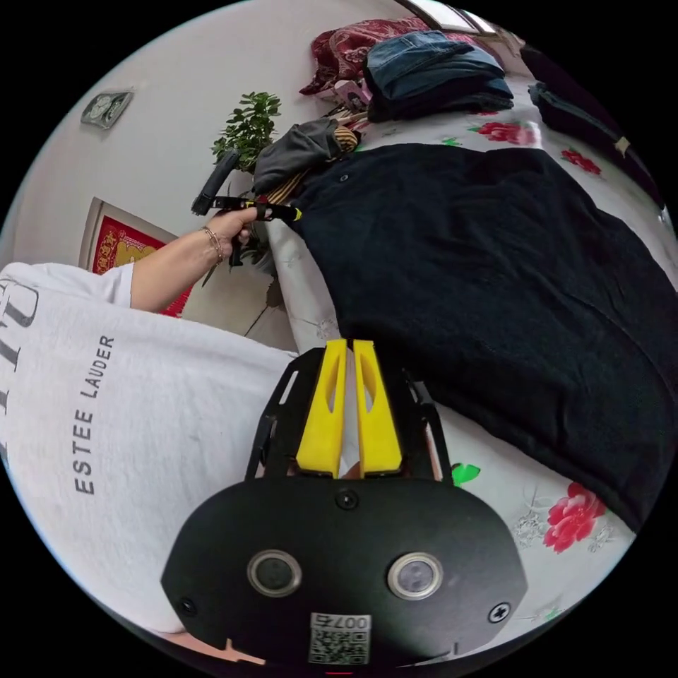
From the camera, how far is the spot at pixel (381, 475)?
Looks like 5.7 centimetres.
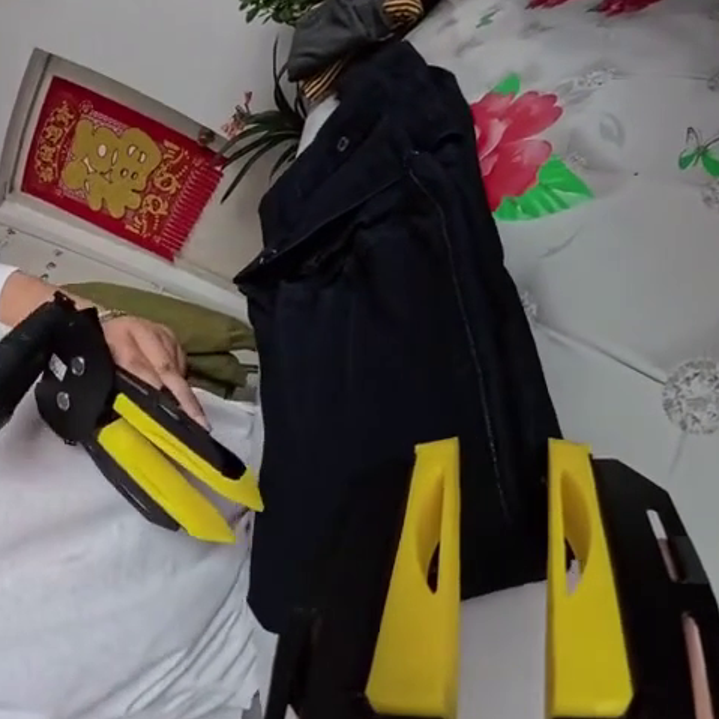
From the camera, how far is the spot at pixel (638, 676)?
Looks like 4.2 centimetres.
